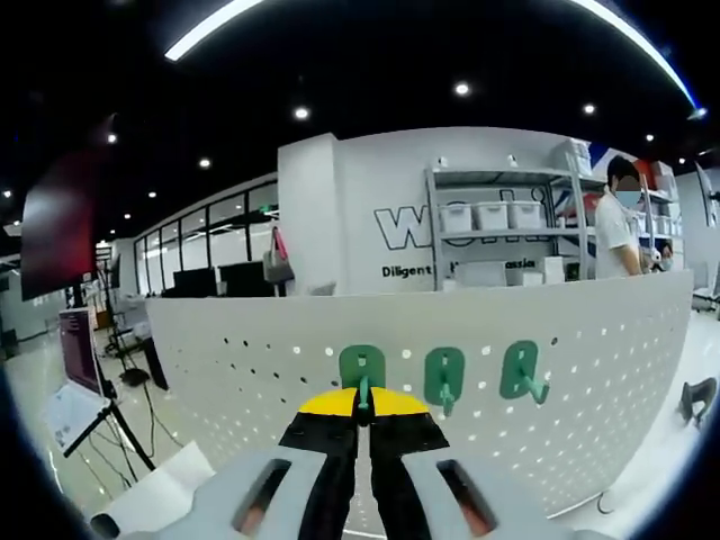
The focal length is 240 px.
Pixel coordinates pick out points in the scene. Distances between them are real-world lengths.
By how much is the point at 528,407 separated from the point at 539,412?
15 mm

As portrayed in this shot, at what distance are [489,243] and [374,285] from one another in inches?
53.07

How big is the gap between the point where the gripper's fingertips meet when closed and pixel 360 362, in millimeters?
25

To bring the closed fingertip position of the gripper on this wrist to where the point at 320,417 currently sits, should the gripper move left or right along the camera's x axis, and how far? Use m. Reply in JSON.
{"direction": "left", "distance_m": 0.027}

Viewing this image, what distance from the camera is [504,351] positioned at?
125 mm

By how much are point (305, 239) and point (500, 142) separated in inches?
99.33

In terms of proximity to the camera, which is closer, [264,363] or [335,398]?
[335,398]

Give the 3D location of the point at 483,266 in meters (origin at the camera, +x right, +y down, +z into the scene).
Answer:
(1.111, -0.111, 2.017)

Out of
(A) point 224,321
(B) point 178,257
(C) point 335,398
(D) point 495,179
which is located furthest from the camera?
(B) point 178,257

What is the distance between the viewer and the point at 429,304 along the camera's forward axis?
13.4 centimetres

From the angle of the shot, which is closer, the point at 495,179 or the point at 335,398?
the point at 335,398

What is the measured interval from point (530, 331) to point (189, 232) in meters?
5.314

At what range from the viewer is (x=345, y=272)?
2.564 meters

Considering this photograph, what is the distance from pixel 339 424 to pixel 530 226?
7.237 ft

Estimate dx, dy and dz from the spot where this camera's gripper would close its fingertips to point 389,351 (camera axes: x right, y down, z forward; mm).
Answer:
(5, -9, 16)

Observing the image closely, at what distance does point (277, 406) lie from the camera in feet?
0.579

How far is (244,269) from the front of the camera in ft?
10.520

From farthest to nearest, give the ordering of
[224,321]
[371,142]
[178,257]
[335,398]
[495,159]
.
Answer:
[178,257]
[371,142]
[495,159]
[224,321]
[335,398]

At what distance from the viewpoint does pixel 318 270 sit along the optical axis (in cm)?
246.3

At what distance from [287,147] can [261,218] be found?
130.0cm

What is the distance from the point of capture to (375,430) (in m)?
0.070

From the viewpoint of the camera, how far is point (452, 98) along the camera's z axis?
6.673ft

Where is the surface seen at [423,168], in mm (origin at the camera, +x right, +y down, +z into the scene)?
(657, -1207, 2358)

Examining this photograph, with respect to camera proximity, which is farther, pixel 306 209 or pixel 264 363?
pixel 306 209

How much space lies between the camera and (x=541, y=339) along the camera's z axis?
118mm

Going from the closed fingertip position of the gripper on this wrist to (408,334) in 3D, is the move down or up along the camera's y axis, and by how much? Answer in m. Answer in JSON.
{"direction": "up", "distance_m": 0.021}

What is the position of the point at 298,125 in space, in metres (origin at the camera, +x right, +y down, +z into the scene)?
(-0.818, -1.922, 2.467)
